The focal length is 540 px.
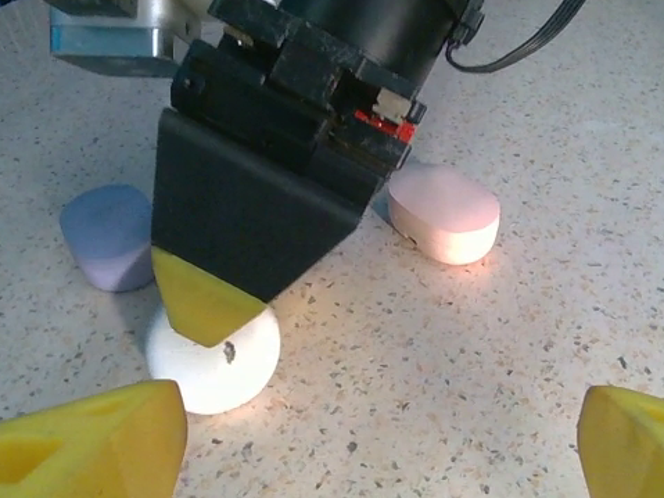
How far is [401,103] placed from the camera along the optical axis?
144mm

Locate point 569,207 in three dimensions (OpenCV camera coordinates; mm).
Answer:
(126, -22, 276)

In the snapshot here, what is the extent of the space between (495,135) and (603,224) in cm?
9.7

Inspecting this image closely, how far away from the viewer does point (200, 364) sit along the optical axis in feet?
0.645

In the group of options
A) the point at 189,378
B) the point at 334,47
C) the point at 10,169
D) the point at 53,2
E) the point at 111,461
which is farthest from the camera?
the point at 10,169

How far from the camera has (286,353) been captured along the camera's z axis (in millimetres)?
224

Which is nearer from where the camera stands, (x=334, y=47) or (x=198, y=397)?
(x=334, y=47)

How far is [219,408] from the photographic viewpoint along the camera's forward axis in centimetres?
20.0

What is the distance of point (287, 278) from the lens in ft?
0.479

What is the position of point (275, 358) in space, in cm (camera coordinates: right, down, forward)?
(-2.1, 4.0, 20.5)

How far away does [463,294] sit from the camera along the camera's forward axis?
0.783 feet

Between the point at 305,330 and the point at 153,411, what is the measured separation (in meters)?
0.148

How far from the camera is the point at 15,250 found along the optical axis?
0.931 ft

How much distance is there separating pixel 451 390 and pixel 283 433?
0.064 m

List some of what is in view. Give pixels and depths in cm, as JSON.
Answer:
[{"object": "white case", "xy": [214, 364], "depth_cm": 19.6}]

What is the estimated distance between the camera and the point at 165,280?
0.502ft

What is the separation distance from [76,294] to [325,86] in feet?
0.582
